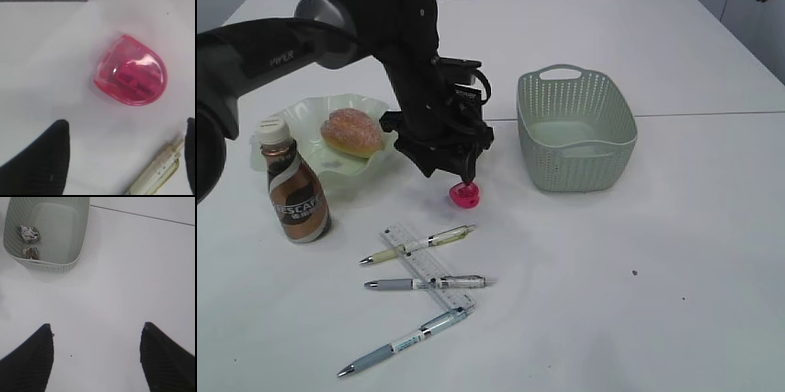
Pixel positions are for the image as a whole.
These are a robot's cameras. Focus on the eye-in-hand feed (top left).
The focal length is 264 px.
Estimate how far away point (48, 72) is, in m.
0.165
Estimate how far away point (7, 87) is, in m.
0.164
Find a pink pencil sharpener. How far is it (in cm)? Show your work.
Location: (131, 71)
Edges: (104, 55), (162, 94)
Size in pixels = sqrt((162 - 104)^2 + (94 - 55)^2) = 70 px
True size ≈ 4.2 cm
Depth = focal length * true size / size in pixels = 264 * 4.2 / 70 = 15.8 cm
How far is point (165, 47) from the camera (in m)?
0.171
